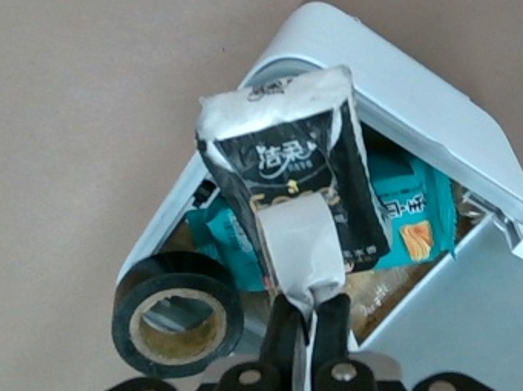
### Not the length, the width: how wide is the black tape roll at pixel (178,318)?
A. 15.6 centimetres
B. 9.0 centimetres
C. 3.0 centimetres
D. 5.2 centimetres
D

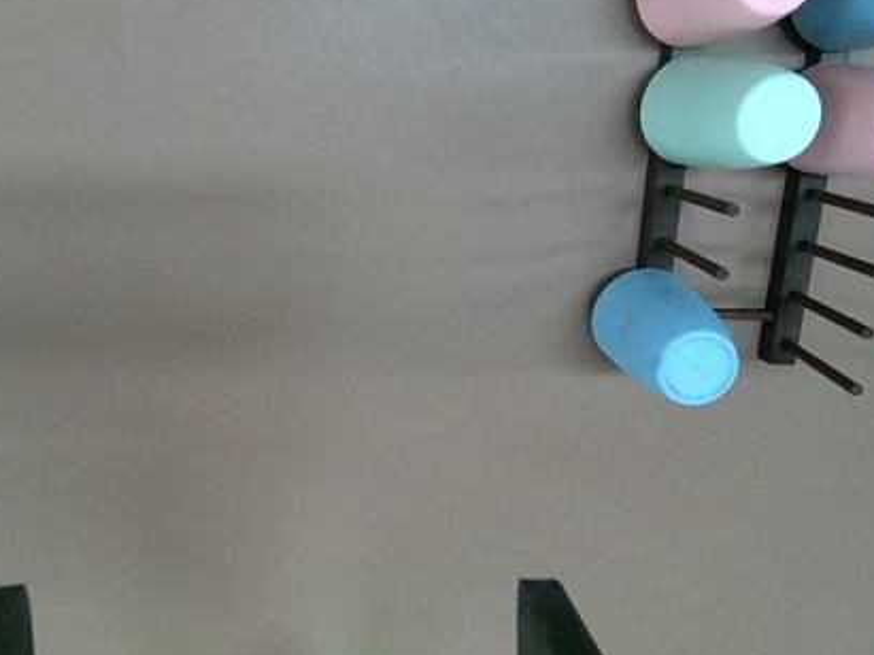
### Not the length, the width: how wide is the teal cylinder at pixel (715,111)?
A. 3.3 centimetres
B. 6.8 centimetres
B

